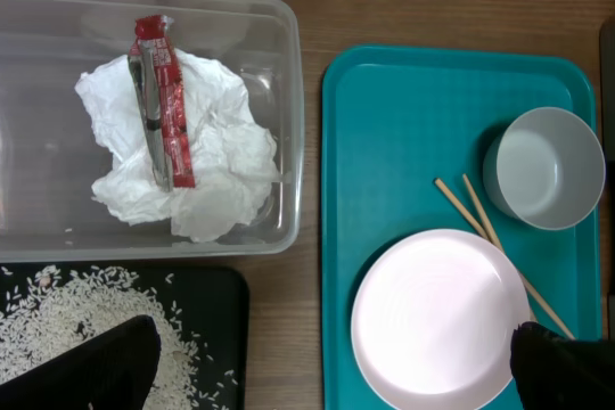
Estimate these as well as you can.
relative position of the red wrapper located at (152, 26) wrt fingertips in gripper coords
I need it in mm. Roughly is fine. Left 127 millimetres / up 72 millimetres / forward 210 millimetres
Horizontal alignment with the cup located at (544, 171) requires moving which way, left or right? Right
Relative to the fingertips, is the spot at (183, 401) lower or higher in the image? Lower
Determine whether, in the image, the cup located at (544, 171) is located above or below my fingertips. Above
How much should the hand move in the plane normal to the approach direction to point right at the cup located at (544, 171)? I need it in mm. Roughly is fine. Right 228 millimetres / down 71 millimetres
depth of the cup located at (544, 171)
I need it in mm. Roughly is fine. 404 millimetres
